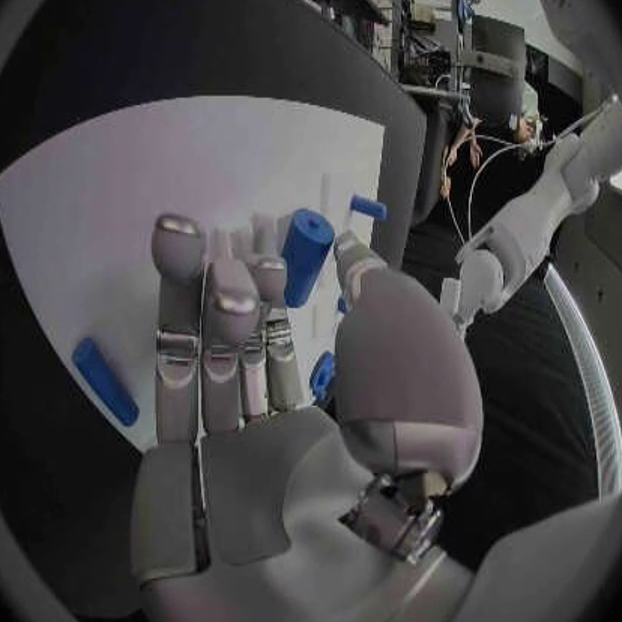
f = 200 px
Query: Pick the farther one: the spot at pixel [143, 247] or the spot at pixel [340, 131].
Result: The spot at pixel [340, 131]
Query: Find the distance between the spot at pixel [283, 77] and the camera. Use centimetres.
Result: ~10.4 centimeters
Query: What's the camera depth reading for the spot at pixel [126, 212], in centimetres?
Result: ~6.7 centimeters
